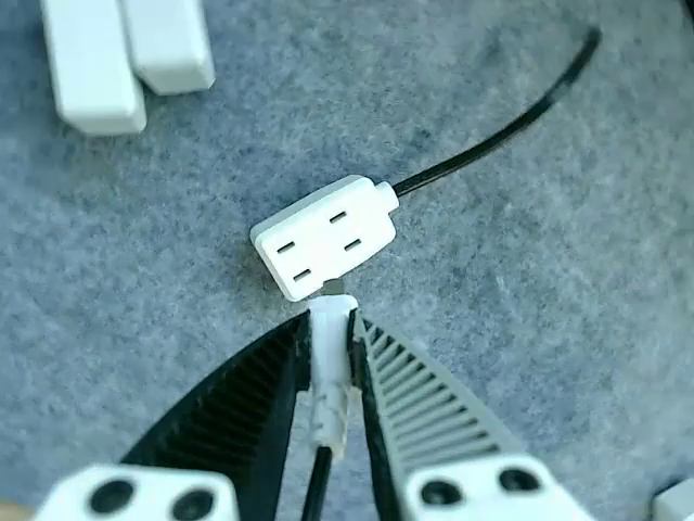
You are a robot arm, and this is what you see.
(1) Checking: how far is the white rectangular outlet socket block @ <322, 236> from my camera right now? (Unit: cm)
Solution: 17.5 cm
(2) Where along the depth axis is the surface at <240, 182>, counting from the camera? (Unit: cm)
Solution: 18.2 cm
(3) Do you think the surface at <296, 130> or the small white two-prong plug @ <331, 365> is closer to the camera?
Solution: the small white two-prong plug @ <331, 365>
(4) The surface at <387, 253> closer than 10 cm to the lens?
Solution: no
